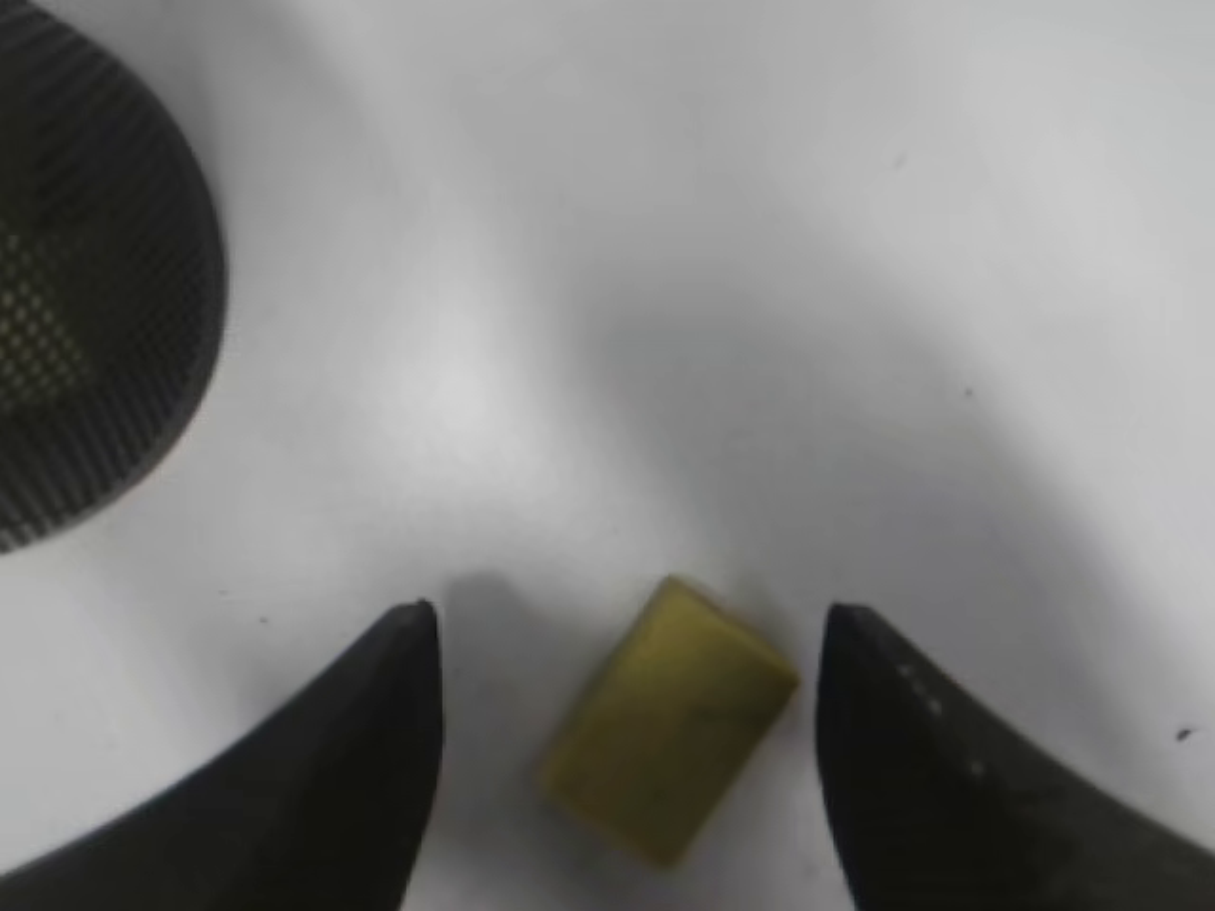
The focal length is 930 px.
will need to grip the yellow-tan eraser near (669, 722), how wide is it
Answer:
2.4 cm
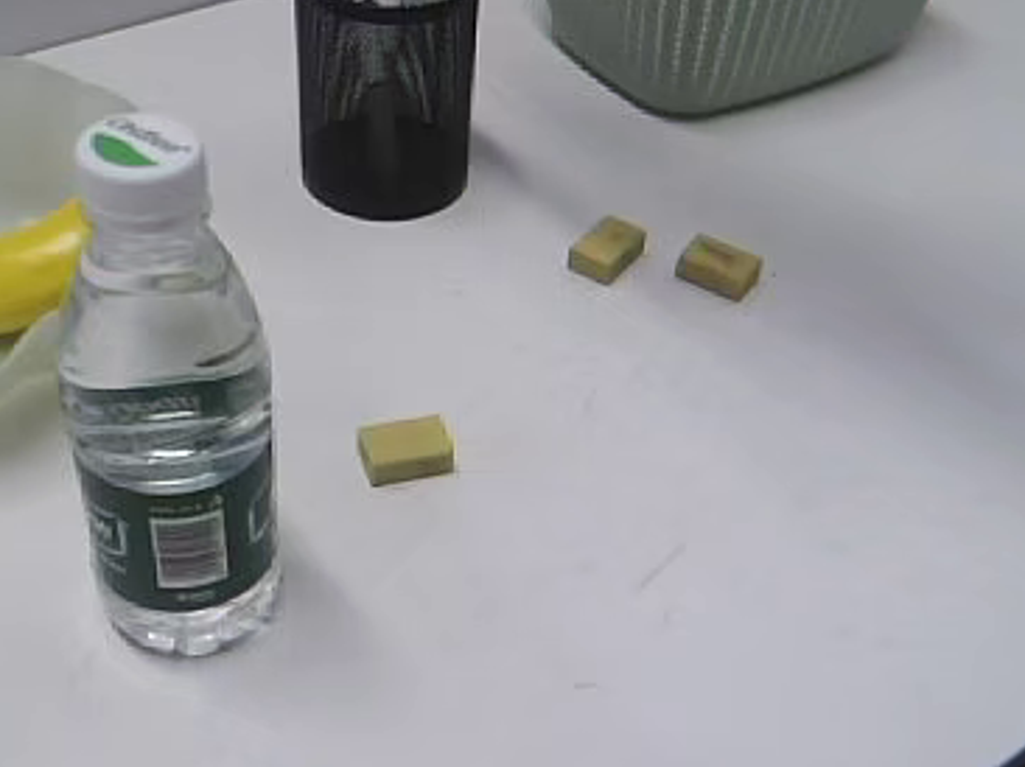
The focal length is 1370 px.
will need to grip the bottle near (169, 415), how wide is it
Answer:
5.7 cm
